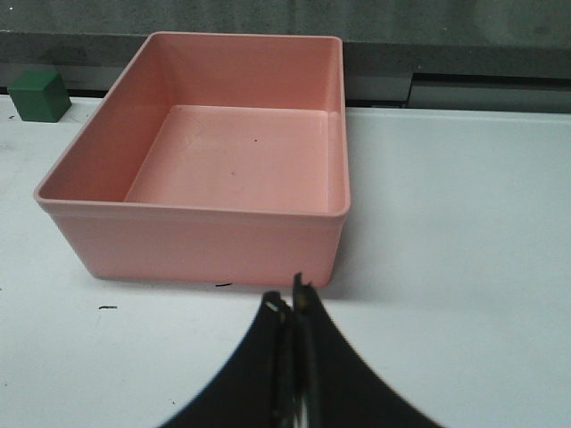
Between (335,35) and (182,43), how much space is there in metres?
0.197

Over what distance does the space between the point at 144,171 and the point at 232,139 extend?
0.116 m

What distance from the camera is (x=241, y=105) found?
61.1cm

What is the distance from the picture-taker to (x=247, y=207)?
47.0cm

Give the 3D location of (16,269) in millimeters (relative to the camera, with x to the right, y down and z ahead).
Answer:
(-246, 61, 410)

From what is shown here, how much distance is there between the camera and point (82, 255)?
377 mm

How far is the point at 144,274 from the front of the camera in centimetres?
39.2

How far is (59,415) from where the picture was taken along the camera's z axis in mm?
316

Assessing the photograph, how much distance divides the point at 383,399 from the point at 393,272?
354 mm

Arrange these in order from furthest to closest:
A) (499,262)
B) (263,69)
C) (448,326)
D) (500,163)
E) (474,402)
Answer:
(263,69), (500,163), (499,262), (448,326), (474,402)

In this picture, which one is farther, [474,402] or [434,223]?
[434,223]

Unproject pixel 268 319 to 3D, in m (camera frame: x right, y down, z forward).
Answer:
(-0.003, 0.025, 0.095)

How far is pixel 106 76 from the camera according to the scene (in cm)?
61.7

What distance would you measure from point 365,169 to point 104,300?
312mm

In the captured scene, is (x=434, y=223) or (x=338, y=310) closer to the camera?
(x=338, y=310)

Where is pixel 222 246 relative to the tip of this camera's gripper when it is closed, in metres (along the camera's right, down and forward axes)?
(-0.052, 0.003, 0.238)

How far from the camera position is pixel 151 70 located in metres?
0.541

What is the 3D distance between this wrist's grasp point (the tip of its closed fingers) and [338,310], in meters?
0.273

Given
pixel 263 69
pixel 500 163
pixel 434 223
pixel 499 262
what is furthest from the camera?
pixel 263 69

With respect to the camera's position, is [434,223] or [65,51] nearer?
[434,223]

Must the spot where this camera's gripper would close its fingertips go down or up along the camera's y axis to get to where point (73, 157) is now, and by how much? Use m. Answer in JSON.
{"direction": "up", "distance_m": 0.072}

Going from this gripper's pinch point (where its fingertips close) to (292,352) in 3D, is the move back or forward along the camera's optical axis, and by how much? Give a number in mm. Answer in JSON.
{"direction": "back", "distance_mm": 18}

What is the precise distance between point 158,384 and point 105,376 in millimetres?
42

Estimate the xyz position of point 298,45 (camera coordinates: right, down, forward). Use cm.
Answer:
(2.0, -19.7, 55.0)

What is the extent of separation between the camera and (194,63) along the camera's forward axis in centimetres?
57.6

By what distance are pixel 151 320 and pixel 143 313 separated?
11 millimetres

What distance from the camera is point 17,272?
409mm
